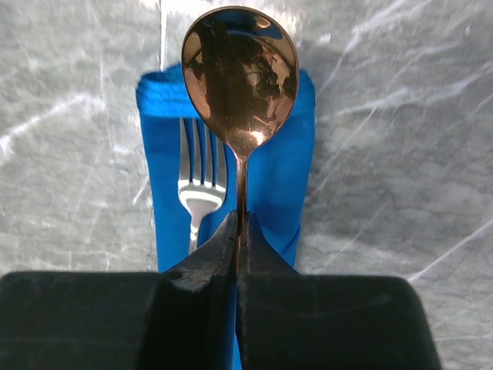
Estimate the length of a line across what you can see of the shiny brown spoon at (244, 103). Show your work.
Physical size ≈ 3.7 cm
Edges: (204, 121), (297, 82)
Apparent size = sqrt((297 - 204)^2 + (121 - 82)^2) = 101 px
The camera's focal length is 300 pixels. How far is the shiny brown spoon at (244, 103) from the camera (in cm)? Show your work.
Distance from the camera = focal length * physical size / apparent size = 300 * 3.7 / 101 = 11.0 cm
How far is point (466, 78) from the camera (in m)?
0.128
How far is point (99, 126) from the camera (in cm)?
18.0
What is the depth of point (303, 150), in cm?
13.9
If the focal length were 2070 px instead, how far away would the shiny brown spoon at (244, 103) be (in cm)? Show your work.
Distance from the camera = focal length * physical size / apparent size = 2070 * 3.7 / 101 = 75.8 cm
